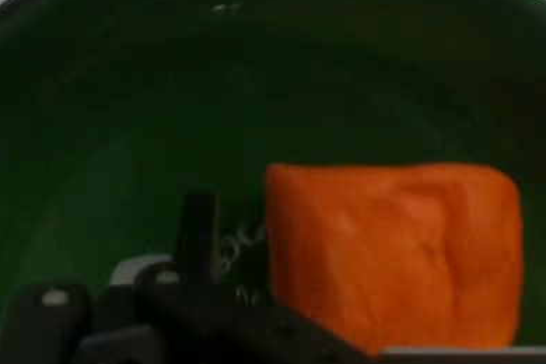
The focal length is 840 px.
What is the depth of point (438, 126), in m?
0.25
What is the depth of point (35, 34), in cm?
22.7
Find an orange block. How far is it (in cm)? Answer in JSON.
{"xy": [395, 255], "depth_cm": 18.3}
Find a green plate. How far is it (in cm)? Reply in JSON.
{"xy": [98, 88], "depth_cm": 24.1}
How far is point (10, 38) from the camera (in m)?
0.22
